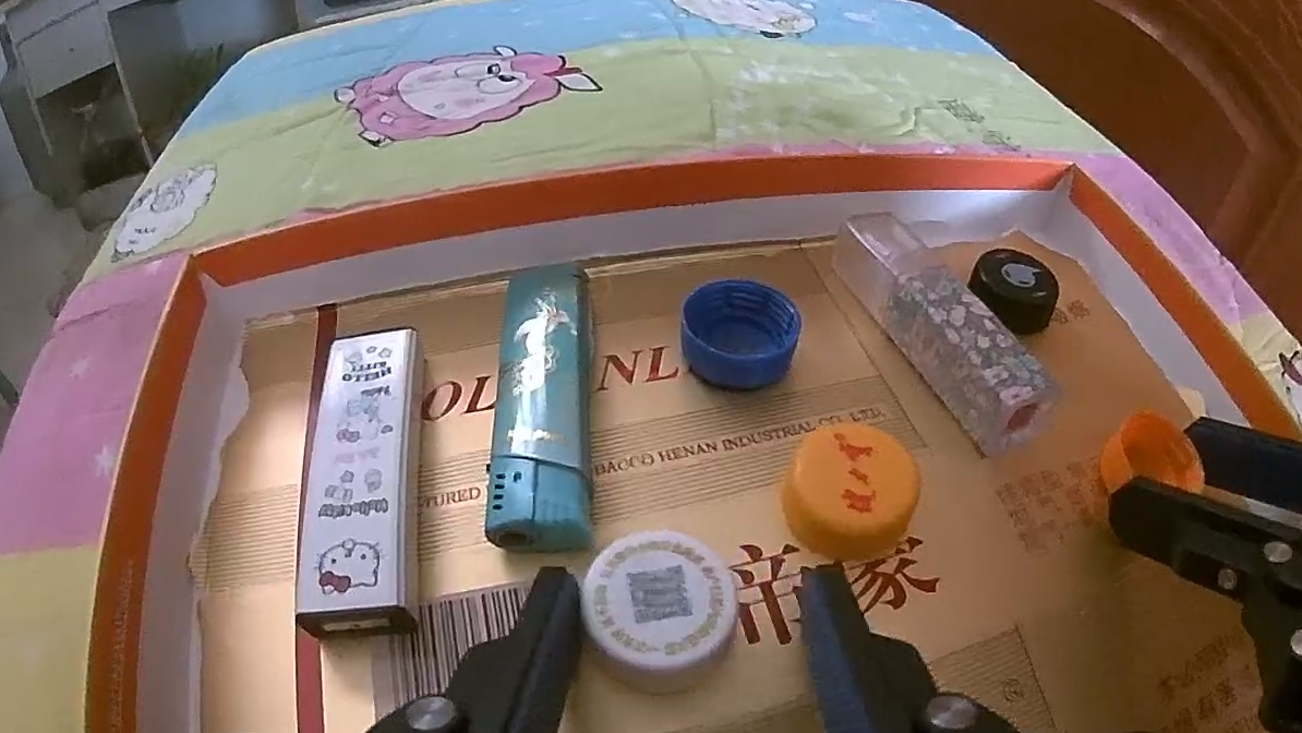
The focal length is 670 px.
Set the gripper width for the teal lighter: how wide is it? (Unit: millimeters) A rough figure will do.
21 mm
distance from the black cap @ 1008,281 to the blue cap @ 742,325? (Unit: millimeters) A rough figure will do.
approx 87 mm
ok so the QR code and the black cap @ 1008,281, which one is further away from the camera in this shot
It's the black cap.
As seen in the photo, which lies farther from the camera: the teal lighter or the blue cap @ 742,325?
I'd go with the blue cap.
